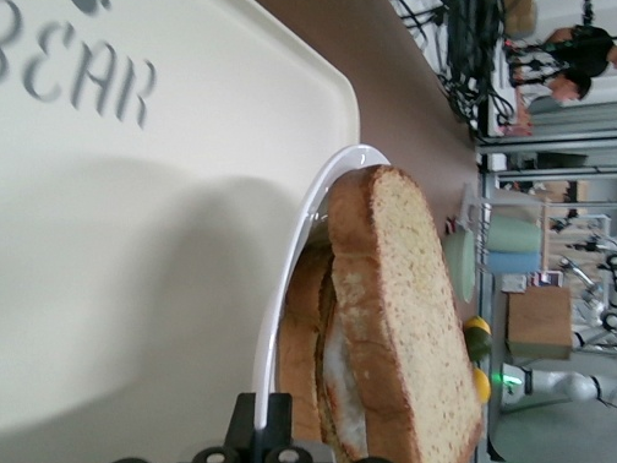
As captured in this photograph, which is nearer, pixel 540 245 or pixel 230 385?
pixel 230 385

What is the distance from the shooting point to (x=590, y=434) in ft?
7.391

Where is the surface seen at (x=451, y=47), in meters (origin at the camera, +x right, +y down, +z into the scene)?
(0.255, -0.330, 0.862)

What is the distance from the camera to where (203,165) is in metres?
0.239

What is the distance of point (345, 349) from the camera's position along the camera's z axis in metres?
0.189

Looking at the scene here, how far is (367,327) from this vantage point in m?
0.178

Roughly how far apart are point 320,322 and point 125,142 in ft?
0.354

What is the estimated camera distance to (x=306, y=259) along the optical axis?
206 mm

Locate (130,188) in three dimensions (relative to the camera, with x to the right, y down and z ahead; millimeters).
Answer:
(-74, -18, 195)

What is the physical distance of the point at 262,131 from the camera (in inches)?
11.38

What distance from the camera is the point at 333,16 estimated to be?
15.35 inches

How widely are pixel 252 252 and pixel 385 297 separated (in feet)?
0.390

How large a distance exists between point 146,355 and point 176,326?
0.072 ft

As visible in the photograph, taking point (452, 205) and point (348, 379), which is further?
point (452, 205)

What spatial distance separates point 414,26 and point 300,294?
0.550m

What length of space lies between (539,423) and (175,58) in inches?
103.93

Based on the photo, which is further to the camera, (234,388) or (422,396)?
(234,388)

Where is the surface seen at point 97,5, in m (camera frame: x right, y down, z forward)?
(-0.081, -0.087, 0.180)

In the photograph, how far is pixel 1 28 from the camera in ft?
0.481

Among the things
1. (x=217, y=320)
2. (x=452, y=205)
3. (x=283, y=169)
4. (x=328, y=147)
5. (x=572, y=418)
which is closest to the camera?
(x=217, y=320)

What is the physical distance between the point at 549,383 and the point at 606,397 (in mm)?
241

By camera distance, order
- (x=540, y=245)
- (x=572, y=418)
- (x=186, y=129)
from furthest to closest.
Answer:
1. (x=572, y=418)
2. (x=540, y=245)
3. (x=186, y=129)

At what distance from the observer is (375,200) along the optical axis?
19.3 centimetres
